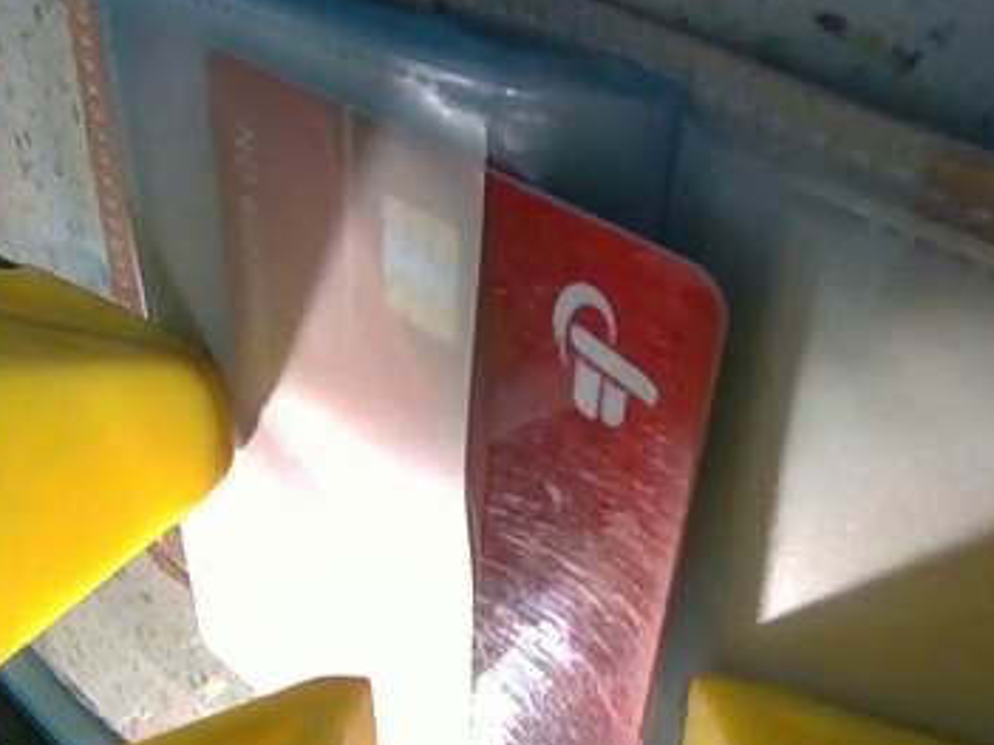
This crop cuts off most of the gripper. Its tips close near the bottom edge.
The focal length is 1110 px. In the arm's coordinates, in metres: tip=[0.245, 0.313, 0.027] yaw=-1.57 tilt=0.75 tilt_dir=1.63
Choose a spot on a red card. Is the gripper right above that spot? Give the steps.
Red card: pixel (579, 480)
Going straight down, the gripper lands at: (571, 693)
Error right in the picture ~ 0.001 m
Error up in the picture ~ 0.023 m
Picture right, in the arm's axes = (cos(yaw), sin(yaw)) = (cos(-1.57), sin(-1.57)) = (0.001, -1.000)
Picture up, in the arm's axes = (-sin(yaw), cos(yaw)) = (1.000, 0.001)
Move = error right * picture right + error up * picture up = 0.001 * (0.001, -1.000) + 0.023 * (1.000, 0.001) = (0.023, -0.001) m
New position = tip + move = (0.245, 0.313) + (0.023, -0.001) = (0.268, 0.312) m
Distance to move = sqrt(0.023**2 + (-0.001)**2) = 0.023 m
Lined up (within 0.02 m)? 0.023 >= 0.02, so no
